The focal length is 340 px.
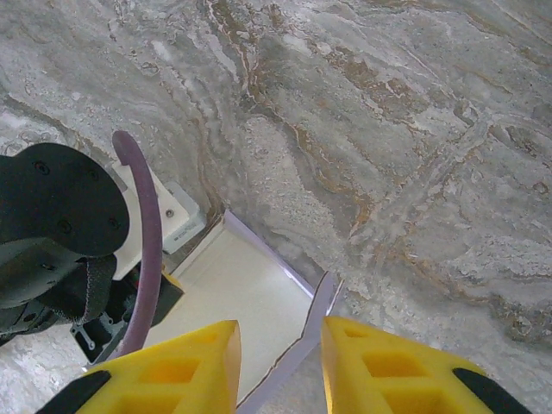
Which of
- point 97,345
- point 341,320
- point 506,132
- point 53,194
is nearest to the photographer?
point 341,320

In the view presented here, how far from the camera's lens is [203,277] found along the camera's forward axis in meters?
0.355

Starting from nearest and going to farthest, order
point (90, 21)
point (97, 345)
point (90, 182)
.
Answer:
point (90, 182) → point (97, 345) → point (90, 21)

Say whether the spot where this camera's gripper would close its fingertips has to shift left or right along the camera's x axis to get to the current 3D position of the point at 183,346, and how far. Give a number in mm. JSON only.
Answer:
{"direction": "left", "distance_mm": 22}

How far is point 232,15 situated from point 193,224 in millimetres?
263

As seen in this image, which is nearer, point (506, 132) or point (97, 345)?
point (97, 345)

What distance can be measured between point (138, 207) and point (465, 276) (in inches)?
12.12

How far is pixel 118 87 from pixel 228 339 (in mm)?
395

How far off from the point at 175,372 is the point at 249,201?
11.46 inches

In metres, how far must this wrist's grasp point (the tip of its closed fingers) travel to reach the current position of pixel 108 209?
0.116

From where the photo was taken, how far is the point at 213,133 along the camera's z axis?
0.373 m

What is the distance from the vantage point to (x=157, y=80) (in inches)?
15.19

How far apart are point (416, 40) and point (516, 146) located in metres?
0.154

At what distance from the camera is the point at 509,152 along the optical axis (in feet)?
1.123

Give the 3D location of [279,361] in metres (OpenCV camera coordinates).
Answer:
(0.002, 0.155, 0.337)

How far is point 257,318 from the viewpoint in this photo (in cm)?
34.6

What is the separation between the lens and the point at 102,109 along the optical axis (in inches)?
15.27

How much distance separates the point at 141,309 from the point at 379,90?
0.317 m

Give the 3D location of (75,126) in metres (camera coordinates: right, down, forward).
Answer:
(-0.235, -0.094, 0.388)

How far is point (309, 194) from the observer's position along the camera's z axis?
1.167 feet

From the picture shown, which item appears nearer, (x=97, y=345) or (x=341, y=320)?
(x=341, y=320)

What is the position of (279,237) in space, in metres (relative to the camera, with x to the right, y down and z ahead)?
(0.002, 0.032, 0.353)

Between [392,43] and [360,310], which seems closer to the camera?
[360,310]

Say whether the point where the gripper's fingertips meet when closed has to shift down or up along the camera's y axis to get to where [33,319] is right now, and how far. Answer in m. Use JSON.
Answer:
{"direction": "down", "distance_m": 0.031}

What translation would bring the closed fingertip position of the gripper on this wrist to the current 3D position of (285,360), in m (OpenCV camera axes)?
(0.008, 0.119, 0.244)

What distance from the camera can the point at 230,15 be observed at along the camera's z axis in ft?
1.269

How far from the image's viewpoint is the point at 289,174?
360mm
